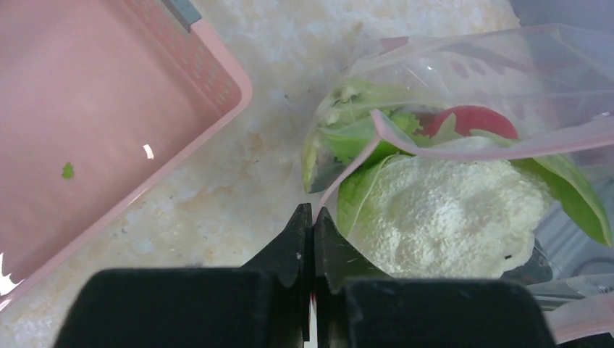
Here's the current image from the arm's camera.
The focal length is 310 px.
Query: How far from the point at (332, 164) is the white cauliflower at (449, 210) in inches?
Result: 2.5
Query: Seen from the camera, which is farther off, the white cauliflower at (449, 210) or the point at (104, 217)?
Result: point at (104, 217)
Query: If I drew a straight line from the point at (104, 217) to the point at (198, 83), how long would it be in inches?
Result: 5.6
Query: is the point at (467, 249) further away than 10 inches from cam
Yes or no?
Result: no
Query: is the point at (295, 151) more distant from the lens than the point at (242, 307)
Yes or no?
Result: yes
